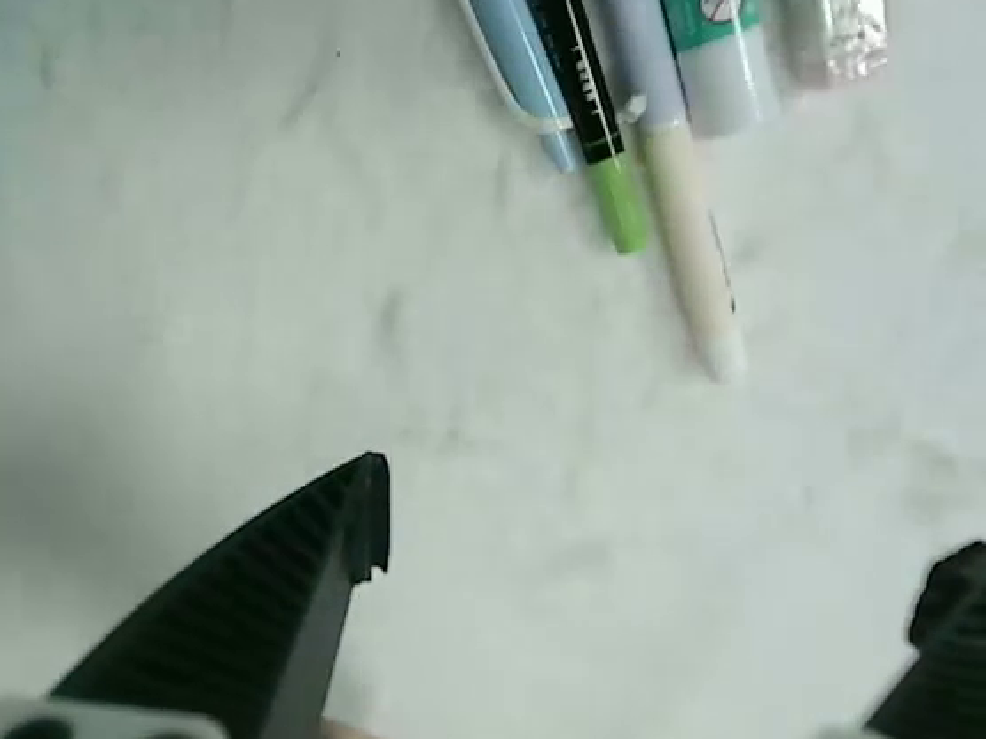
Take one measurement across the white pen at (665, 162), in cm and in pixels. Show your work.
Physical size ~ 1.3 cm
Edges: (647, 167), (695, 155)
Size in pixels = sqrt((695 - 647)**2 + (167 - 155)**2) = 49 px
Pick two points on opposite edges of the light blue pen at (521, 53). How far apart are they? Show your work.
Physical size ~ 1.4 cm
Edges: (488, 66), (541, 46)
Size in pixels = sqrt((541 - 488)**2 + (66 - 46)**2) = 57 px
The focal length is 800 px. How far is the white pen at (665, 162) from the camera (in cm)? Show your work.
Distance = focal length * physical size / size in pixels = 800 * 1.3 / 49 = 21.2 cm
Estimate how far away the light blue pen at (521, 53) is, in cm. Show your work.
Distance = focal length * physical size / size in pixels = 800 * 1.4 / 57 = 19.6 cm
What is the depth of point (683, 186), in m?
0.216
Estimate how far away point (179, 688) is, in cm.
8.5
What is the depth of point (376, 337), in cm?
23.2
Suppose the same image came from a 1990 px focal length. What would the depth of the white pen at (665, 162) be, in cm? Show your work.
Distance = focal length * physical size / size in pixels = 1990 * 1.3 / 49 = 52.8 cm
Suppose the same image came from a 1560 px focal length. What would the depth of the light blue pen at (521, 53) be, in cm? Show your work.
Distance = focal length * physical size / size in pixels = 1560 * 1.4 / 57 = 38.3 cm
